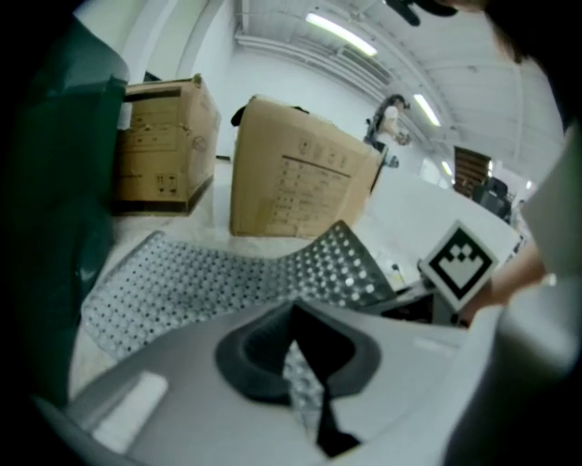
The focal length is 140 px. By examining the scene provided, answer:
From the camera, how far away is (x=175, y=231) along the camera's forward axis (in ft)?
1.32

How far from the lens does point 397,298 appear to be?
0.14 metres

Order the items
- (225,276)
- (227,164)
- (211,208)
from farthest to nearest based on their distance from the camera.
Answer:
1. (227,164)
2. (211,208)
3. (225,276)

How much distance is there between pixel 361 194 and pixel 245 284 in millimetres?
567

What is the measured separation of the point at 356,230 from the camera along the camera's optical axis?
85.6 cm

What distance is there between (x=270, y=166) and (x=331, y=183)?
0.23 metres

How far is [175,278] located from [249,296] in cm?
19.1

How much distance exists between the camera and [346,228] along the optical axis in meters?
0.28

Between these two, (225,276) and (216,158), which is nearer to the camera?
(225,276)

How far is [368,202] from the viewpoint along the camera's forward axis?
1.46 m

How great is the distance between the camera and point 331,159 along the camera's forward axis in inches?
16.69

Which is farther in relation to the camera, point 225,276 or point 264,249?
point 264,249

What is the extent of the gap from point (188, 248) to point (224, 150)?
9.536ft

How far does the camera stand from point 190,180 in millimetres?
474

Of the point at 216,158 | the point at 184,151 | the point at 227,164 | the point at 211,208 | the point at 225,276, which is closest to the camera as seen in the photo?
the point at 225,276

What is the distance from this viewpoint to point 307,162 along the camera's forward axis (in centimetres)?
40.9

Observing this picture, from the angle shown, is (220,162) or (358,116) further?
(358,116)

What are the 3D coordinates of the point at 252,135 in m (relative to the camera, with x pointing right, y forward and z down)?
(-0.112, 0.318, -0.269)

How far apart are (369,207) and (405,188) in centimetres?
45.3

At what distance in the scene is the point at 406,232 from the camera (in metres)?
0.98

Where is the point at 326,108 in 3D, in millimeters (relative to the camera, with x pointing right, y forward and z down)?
(752, 2372, -2784)

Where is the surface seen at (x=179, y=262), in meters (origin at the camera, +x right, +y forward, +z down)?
(-0.310, 0.306, 0.080)

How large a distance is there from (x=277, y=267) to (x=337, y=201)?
35.3cm
